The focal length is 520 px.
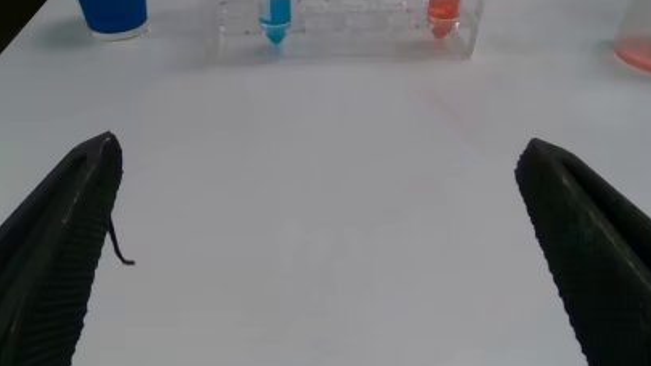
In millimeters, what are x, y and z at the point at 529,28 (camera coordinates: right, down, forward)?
(194, -149, 517)

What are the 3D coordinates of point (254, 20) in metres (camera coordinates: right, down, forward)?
(-0.063, -0.143, 0.448)

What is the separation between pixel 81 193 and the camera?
0.091 meters

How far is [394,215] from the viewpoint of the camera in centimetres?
32.1

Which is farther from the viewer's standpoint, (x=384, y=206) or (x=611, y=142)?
(x=611, y=142)

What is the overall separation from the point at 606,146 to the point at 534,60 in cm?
12.2

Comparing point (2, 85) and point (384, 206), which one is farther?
point (2, 85)

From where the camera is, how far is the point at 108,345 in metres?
0.247

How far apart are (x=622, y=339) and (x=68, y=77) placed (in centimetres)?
45.2

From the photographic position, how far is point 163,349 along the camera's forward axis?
9.74 inches

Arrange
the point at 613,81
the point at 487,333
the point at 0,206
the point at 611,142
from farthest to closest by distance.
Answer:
the point at 613,81
the point at 611,142
the point at 0,206
the point at 487,333

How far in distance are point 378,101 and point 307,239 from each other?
0.512ft

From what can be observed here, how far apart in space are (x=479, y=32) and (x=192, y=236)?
35.0 cm

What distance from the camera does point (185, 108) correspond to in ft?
1.309

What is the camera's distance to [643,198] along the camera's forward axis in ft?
1.123

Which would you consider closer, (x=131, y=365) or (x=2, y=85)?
(x=131, y=365)

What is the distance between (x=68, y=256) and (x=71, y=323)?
0.011m

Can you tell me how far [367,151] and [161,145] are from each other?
146mm

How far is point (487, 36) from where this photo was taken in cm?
50.4

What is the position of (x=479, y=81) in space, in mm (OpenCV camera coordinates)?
(126, -84, 442)

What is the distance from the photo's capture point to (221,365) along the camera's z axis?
24.4 cm

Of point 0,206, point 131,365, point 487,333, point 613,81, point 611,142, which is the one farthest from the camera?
point 613,81

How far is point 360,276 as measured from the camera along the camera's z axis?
0.286 m
